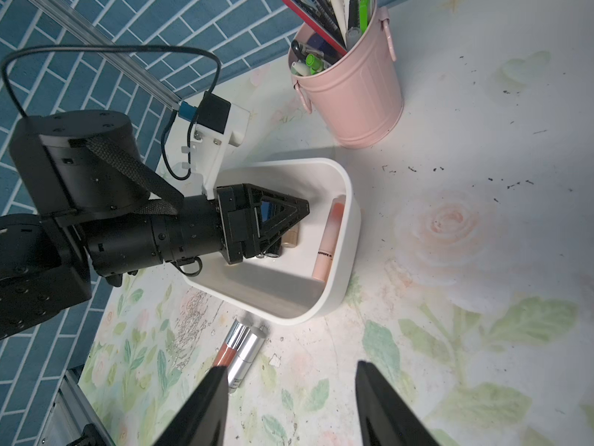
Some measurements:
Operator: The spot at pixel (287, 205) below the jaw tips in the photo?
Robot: No.
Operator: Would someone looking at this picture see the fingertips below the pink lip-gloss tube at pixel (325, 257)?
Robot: Yes.
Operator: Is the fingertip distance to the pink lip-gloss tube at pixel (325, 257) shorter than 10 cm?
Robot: No
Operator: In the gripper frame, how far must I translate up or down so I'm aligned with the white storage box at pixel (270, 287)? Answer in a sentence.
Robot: For the arm to point straight at the white storage box at pixel (270, 287), its up/down shift in gripper coordinates is 12.8 cm down.
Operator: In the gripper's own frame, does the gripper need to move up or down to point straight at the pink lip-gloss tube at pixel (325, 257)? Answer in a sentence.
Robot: In the tool frame, pointing straight at the pink lip-gloss tube at pixel (325, 257) requires the gripper to move down.
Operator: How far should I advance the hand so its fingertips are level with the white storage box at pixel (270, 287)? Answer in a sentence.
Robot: The approach depth from the fingertips to the white storage box at pixel (270, 287) is about 21.0 cm.
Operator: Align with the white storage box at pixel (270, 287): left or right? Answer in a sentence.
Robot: Relative to my fingers, the white storage box at pixel (270, 287) is on my left.
